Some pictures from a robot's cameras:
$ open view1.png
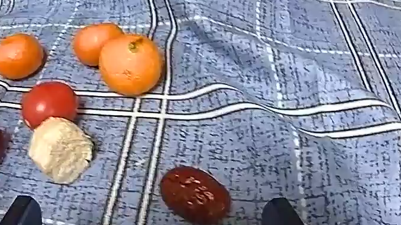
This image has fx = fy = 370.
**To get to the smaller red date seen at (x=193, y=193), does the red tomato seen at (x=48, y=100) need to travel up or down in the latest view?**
down

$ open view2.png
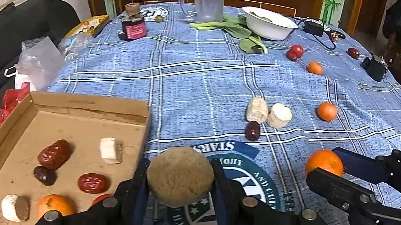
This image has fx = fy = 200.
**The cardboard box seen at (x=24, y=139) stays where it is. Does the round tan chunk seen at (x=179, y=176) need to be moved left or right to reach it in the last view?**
left

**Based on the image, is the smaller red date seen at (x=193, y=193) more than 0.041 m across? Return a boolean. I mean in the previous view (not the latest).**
false

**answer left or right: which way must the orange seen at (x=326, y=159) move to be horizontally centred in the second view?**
left

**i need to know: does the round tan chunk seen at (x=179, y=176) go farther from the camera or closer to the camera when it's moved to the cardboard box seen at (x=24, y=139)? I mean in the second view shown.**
farther

